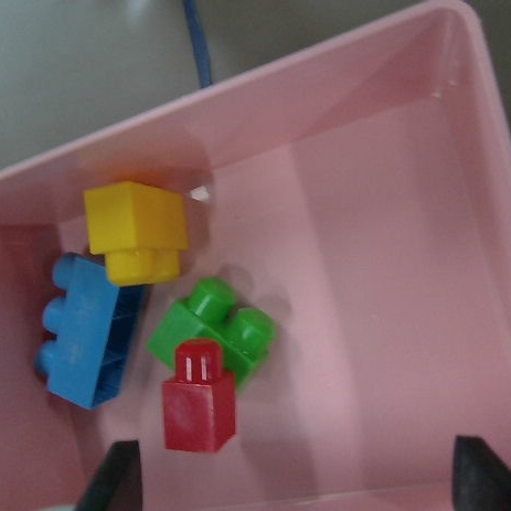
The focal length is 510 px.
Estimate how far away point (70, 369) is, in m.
0.339
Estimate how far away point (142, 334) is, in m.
0.359
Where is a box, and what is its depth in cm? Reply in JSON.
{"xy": [362, 215], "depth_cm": 30.8}
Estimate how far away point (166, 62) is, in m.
0.346
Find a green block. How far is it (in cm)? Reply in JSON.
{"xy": [245, 336], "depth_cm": 30.4}
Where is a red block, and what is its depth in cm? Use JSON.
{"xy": [199, 396], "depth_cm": 27.6}
